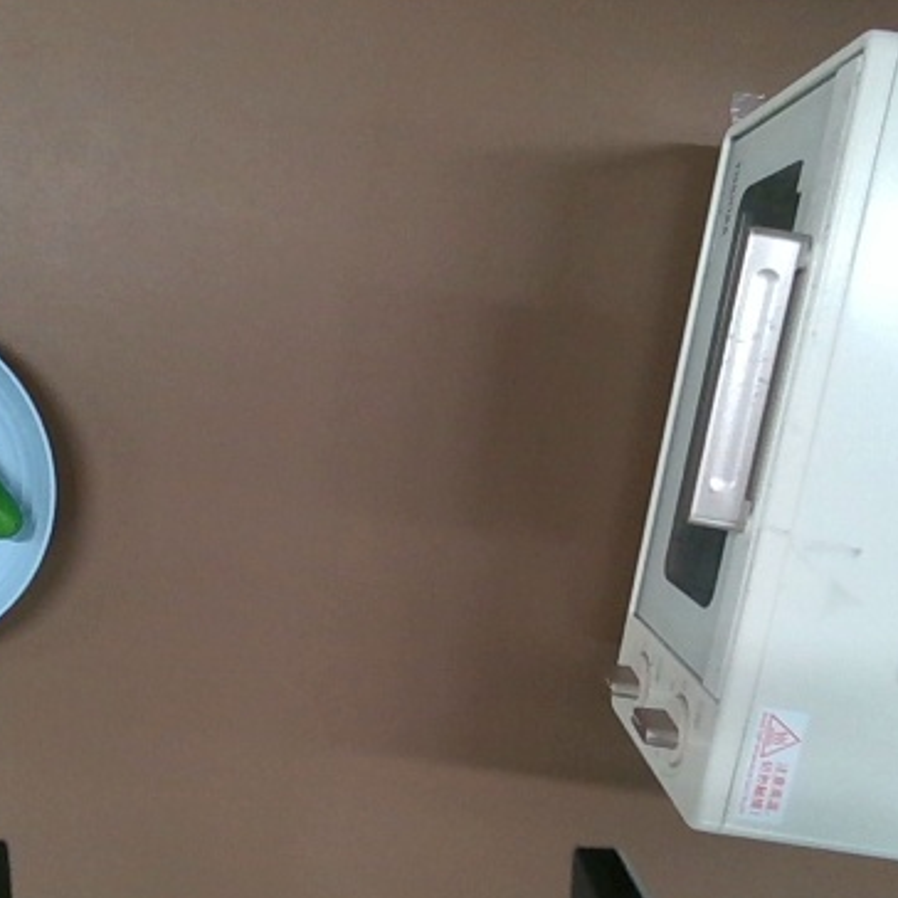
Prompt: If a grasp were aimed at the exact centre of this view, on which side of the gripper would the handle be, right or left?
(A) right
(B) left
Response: (A)

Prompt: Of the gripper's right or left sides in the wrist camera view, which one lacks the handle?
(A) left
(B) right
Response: (A)

